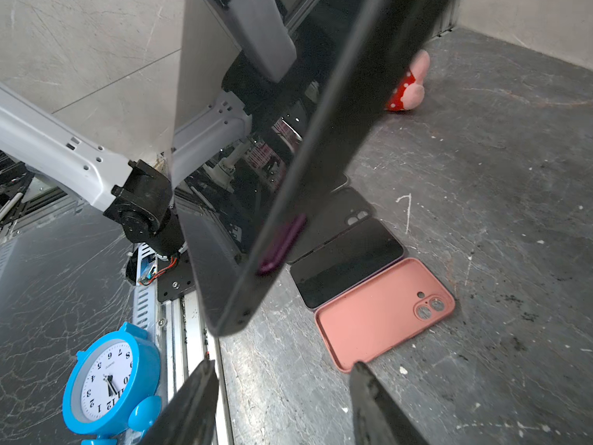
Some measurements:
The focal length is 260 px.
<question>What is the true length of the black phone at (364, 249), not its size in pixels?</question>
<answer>~14.7 centimeters</answer>
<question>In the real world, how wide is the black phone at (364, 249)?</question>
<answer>~7.0 centimeters</answer>
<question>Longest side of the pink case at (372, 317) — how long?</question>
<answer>~15.3 centimeters</answer>
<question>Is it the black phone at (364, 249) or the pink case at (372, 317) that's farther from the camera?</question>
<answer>The black phone</answer>
